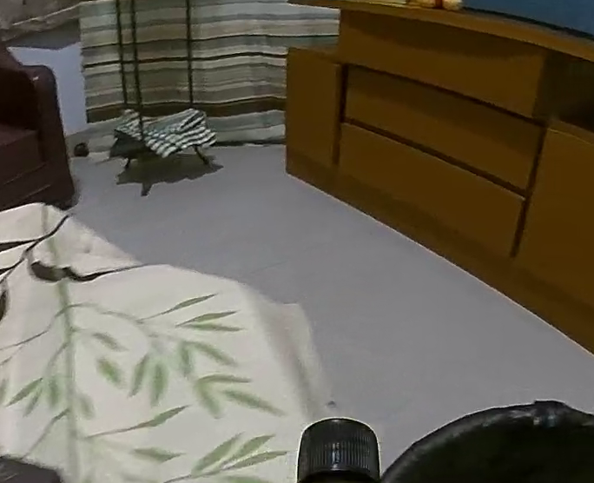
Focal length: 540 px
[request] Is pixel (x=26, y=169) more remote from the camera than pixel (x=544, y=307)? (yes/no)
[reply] yes
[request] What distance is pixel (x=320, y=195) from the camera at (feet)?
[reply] 6.2
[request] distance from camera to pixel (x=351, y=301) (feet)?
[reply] 4.4
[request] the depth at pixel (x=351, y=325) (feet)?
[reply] 4.1
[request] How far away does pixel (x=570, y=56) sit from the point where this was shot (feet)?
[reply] 3.4
